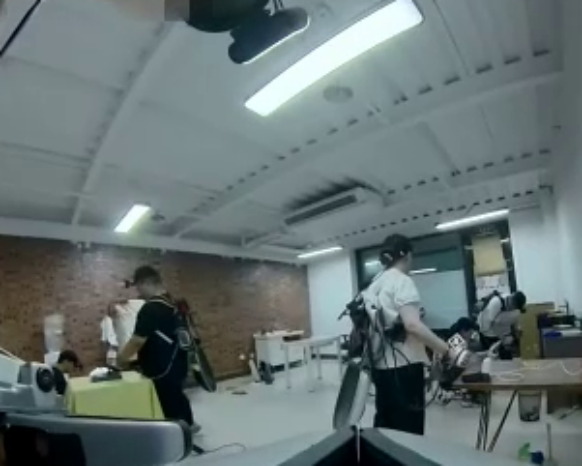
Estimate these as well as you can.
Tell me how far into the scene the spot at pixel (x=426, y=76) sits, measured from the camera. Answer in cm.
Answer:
212 centimetres
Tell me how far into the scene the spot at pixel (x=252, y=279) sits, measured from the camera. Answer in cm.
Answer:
590 centimetres
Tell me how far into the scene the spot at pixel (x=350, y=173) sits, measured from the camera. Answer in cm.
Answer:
378 centimetres
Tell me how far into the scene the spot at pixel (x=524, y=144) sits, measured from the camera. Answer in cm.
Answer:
279 centimetres
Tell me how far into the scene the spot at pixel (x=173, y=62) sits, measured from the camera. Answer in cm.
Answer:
205 centimetres
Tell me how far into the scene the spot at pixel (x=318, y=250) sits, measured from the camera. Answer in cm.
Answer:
534 centimetres
